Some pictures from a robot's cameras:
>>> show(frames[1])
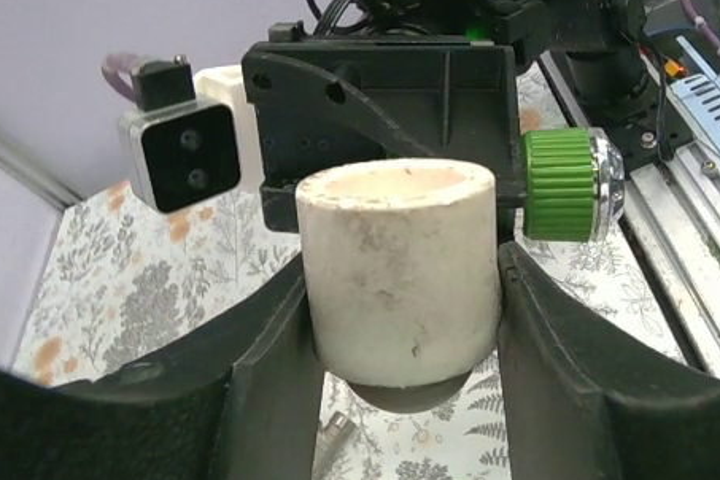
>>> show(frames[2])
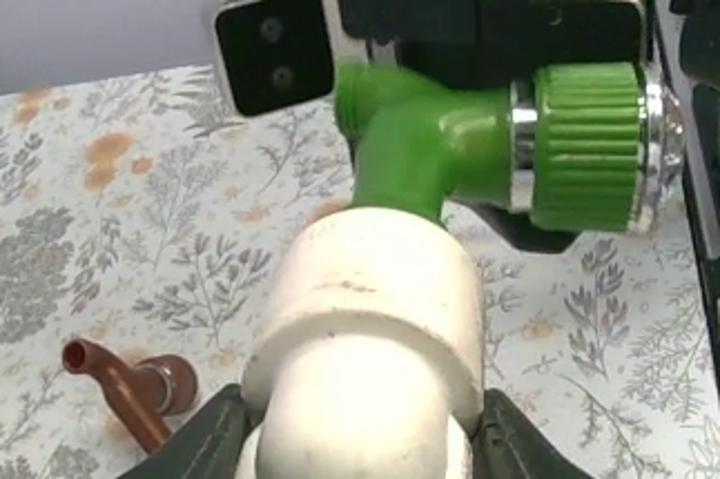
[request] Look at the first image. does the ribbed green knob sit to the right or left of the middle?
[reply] right
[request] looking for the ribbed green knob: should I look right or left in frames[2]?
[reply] right
